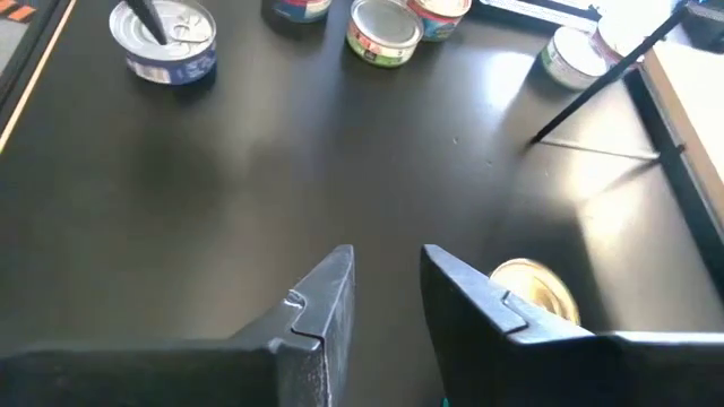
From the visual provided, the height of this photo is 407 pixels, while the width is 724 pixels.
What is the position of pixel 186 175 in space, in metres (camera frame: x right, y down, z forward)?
(-0.150, -0.025, 0.314)

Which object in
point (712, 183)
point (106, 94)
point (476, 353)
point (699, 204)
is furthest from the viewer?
point (699, 204)

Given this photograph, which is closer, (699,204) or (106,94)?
(106,94)

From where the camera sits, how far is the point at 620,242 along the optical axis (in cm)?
41.0

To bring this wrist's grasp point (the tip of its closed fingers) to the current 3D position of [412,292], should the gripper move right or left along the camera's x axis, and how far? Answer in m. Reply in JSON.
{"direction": "right", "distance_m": 0.035}

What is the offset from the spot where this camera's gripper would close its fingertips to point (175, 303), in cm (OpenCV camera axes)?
(-14.7, 5.5, 16.1)

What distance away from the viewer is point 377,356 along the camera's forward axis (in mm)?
291

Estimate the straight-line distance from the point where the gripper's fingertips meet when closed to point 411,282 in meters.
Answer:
0.225

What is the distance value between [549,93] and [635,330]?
0.307 m

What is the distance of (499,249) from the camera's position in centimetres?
36.4

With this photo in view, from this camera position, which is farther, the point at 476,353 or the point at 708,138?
the point at 708,138

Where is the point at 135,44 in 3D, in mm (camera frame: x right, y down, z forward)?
(-194, -138, 313)

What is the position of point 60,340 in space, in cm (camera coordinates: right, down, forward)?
(-20.0, 9.1, 24.2)

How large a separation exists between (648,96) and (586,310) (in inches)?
15.57

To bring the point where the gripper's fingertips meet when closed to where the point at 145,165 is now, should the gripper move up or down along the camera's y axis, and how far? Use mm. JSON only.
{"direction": "up", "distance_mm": 51}

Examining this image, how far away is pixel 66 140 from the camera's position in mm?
300

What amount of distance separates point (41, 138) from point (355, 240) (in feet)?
0.892

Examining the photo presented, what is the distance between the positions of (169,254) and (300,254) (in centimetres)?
10.1

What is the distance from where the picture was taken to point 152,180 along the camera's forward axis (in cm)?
30.5

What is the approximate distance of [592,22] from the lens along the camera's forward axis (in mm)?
588

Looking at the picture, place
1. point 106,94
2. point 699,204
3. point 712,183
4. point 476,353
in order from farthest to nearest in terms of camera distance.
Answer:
point 699,204
point 106,94
point 712,183
point 476,353

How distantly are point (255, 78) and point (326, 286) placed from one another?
0.351m

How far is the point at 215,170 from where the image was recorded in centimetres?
32.3

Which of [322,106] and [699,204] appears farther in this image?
[699,204]

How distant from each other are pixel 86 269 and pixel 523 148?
0.442 meters

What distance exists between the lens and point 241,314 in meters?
0.278

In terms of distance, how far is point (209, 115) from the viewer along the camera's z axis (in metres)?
0.346
